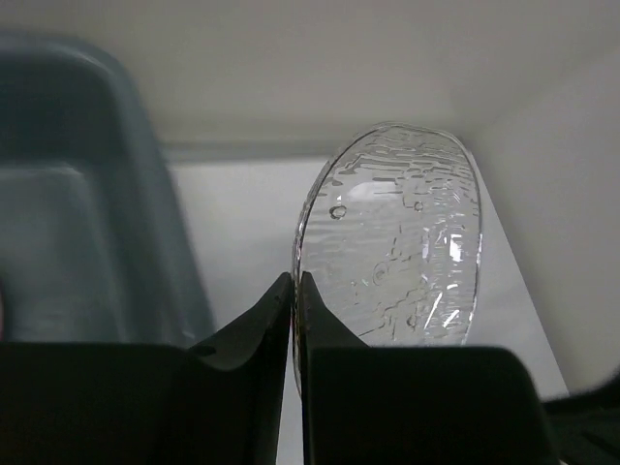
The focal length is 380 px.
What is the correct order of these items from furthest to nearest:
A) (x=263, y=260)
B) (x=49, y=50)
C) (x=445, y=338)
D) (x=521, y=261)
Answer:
(x=521, y=261) > (x=263, y=260) > (x=49, y=50) > (x=445, y=338)

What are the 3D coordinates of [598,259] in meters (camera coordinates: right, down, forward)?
(0.471, 0.038, 0.614)

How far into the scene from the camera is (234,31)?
0.31m

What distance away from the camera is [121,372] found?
0.107ft

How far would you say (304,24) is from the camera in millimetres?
328

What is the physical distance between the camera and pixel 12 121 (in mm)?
309

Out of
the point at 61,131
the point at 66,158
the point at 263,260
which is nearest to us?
the point at 61,131

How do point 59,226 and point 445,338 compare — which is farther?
point 59,226

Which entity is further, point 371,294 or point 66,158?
point 66,158

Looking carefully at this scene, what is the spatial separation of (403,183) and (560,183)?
601mm

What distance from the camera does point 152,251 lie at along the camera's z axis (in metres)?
0.28

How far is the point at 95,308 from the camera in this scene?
0.36 meters

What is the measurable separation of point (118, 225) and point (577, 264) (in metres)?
0.70

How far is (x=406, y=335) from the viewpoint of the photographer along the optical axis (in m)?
0.19

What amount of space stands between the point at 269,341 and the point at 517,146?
0.75m

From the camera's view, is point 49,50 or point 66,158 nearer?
point 49,50

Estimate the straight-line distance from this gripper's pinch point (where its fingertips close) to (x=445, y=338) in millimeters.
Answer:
99

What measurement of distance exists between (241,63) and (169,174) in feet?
0.45

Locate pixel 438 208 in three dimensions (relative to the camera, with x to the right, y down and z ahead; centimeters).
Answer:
(6.7, -1.4, 19.7)

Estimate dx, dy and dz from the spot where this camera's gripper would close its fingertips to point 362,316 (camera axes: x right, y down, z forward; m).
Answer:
(0.030, 0.020, 0.024)

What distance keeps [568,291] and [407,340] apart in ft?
2.04

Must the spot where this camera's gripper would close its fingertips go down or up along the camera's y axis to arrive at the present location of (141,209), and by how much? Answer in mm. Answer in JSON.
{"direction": "up", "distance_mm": 37}

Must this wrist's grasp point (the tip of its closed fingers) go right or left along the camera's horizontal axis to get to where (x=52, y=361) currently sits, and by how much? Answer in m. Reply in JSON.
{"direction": "left", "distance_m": 0.017}

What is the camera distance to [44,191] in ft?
1.20

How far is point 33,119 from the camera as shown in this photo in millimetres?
314

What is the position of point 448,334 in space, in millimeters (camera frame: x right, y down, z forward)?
(73, 52, 200)

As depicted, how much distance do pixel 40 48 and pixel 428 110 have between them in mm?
474
